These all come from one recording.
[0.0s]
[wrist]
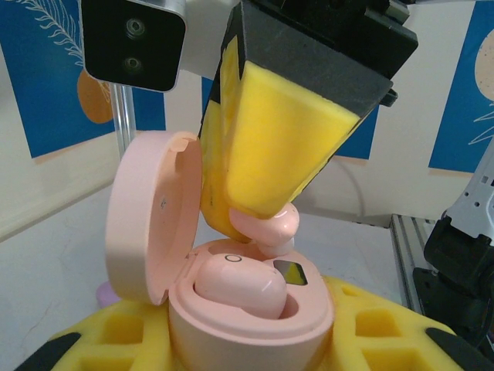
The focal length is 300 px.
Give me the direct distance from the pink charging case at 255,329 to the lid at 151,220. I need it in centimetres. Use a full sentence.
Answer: From the pink charging case at 255,329 to the lid at 151,220 it is 2.8 cm.
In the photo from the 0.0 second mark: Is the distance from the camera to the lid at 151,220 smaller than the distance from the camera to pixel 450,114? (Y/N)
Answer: Y
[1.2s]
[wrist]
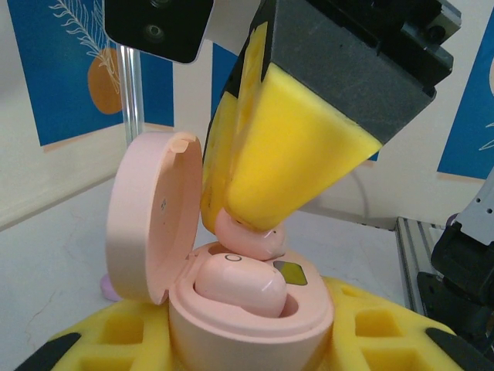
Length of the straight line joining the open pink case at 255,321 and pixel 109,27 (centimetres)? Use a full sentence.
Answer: Measured in 3D, the distance from the open pink case at 255,321 to pixel 109,27 is 13.0 cm.
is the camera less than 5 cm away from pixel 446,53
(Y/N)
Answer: N
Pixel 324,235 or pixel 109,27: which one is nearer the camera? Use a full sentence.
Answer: Measured from the camera, the closer of pixel 324,235 and pixel 109,27 is pixel 109,27.
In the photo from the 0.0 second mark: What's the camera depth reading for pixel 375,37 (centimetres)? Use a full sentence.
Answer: The distance from the camera to pixel 375,37 is 11.1 cm.
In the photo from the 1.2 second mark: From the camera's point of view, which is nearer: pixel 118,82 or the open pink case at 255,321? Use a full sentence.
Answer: Out of pixel 118,82 and the open pink case at 255,321, closest to the camera is the open pink case at 255,321.
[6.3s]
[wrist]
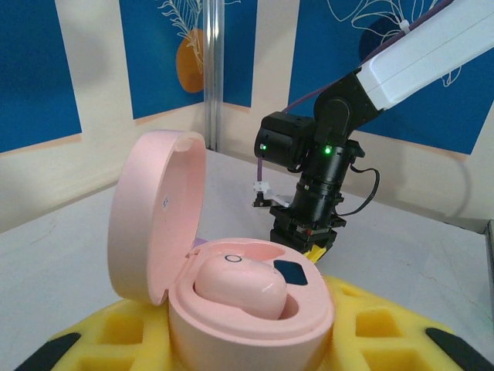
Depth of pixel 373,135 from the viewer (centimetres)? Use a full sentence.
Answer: From the lens, pixel 373,135 is about 69.8 cm away.
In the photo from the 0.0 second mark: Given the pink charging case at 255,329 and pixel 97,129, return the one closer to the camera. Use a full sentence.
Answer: Measured from the camera, the closer of the pink charging case at 255,329 and pixel 97,129 is the pink charging case at 255,329.
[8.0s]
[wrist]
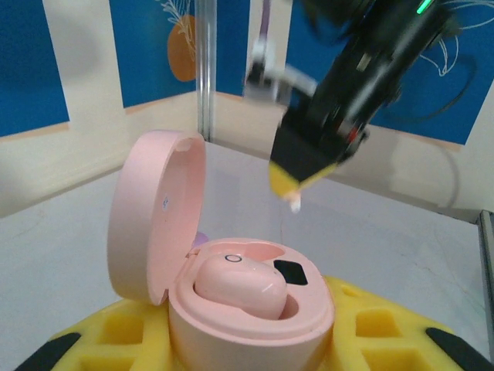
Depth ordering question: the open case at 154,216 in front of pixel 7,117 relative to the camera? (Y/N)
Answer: Y
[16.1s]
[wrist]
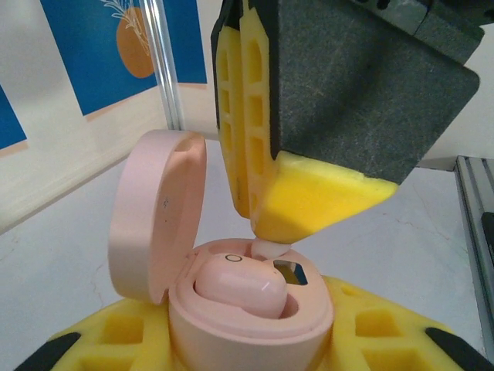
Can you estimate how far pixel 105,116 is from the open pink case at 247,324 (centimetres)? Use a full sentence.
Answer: The 3D distance between the open pink case at 247,324 and pixel 105,116 comes to 74.4 cm.
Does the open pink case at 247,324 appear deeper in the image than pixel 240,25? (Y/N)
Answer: N
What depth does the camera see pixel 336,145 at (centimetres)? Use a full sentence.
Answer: The z-distance from the camera to pixel 336,145 is 6.7 cm.
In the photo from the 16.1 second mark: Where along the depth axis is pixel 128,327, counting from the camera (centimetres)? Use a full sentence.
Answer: Pixel 128,327 has a depth from the camera of 6.7 cm.
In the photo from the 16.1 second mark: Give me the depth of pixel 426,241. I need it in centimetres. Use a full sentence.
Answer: The camera is separated from pixel 426,241 by 43.4 cm.
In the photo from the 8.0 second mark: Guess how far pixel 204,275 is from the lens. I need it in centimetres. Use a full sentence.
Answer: The picture puts pixel 204,275 at a depth of 7.3 cm.
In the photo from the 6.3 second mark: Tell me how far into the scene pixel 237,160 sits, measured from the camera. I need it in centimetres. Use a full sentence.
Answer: The camera is separated from pixel 237,160 by 83.6 cm.
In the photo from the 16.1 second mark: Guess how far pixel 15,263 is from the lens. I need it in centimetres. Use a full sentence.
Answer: The distance between the lens and pixel 15,263 is 45.5 cm.
